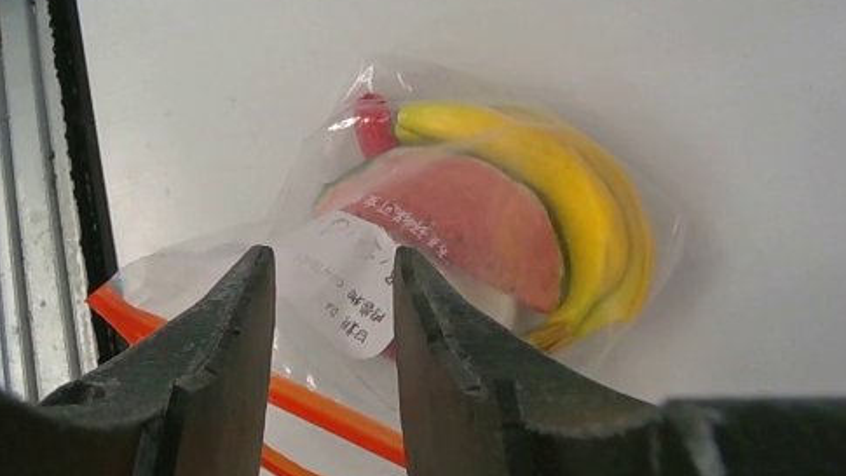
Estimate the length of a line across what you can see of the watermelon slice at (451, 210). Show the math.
Physical size ≈ 12.4 cm
Edge pixels: (356, 168), (563, 260)
Size in the image = √((563 - 356)² + (260 - 168)²) = 227 px
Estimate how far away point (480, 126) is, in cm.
37.0
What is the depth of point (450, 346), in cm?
9.1
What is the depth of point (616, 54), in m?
0.464
